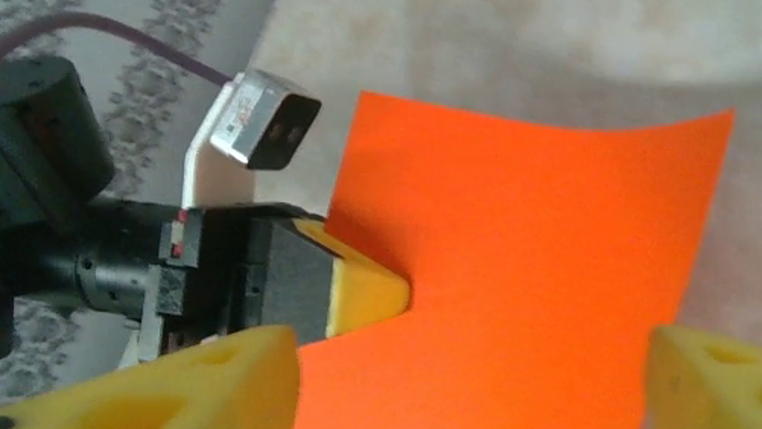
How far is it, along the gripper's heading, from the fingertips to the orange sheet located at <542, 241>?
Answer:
0.134m
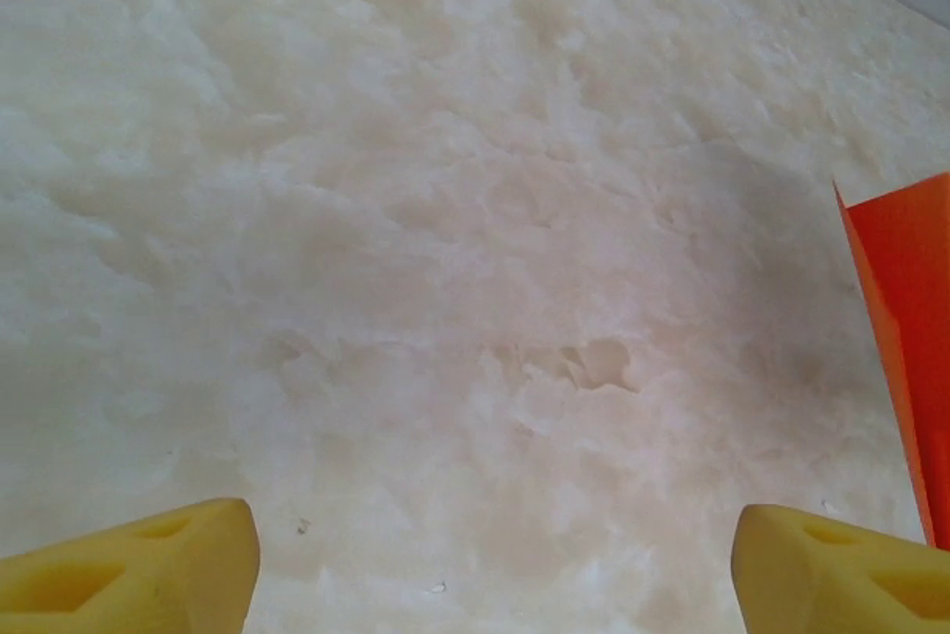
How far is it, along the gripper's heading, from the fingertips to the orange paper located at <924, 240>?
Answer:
0.171m
